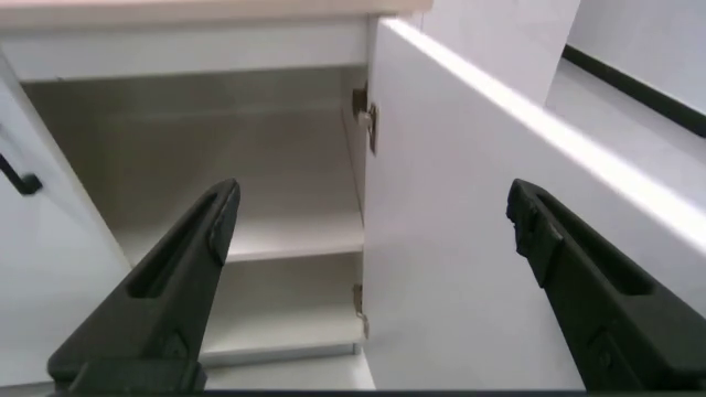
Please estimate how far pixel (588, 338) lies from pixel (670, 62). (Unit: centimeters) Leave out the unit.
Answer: 195.2
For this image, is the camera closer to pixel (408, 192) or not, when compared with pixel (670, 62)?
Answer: Yes.
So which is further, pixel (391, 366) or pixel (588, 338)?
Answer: pixel (391, 366)
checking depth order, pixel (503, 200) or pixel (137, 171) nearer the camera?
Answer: pixel (503, 200)
